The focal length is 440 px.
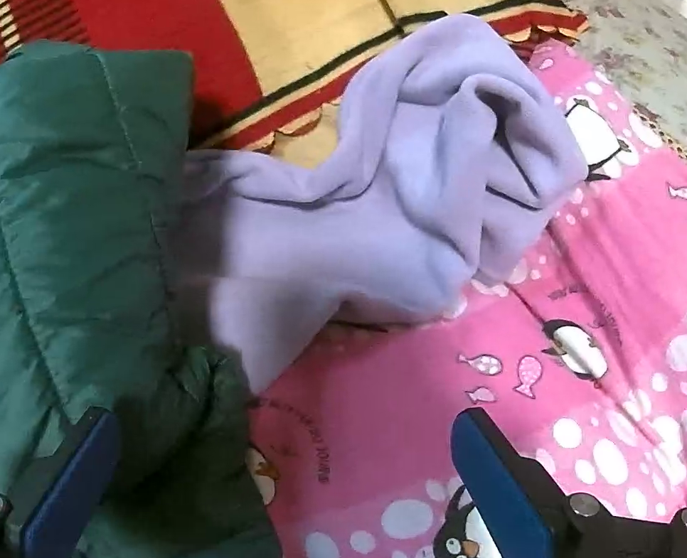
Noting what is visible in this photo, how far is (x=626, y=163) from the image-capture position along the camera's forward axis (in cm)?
19.1

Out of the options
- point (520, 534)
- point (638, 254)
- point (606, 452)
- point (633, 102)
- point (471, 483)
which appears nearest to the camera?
point (520, 534)

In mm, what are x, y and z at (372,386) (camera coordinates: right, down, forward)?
(13, 47, 189)

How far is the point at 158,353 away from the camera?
0.14m

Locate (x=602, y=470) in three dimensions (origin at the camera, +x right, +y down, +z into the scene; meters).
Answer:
(0.114, 0.079, 0.152)

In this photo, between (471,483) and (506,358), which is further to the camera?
(506,358)

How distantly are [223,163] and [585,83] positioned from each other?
0.23 m

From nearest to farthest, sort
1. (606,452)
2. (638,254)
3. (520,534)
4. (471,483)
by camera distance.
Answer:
(520,534) → (471,483) → (606,452) → (638,254)

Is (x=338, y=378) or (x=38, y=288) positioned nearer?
(x=38, y=288)

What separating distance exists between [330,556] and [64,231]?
0.15 metres

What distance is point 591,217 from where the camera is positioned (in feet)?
0.65

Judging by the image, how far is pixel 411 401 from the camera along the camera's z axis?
18.3cm

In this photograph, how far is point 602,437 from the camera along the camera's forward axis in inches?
6.41

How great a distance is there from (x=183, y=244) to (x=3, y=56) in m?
0.18

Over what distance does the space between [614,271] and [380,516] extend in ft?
0.51

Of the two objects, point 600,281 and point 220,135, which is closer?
point 600,281

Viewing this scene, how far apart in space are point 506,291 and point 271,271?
0.13 m

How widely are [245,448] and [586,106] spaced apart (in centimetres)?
25.0

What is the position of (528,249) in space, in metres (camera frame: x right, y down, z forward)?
(0.105, -0.017, 0.231)

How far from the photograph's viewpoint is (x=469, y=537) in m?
0.14

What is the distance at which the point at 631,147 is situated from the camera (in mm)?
192

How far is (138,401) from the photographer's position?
127 mm

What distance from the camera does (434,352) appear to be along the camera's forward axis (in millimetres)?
202
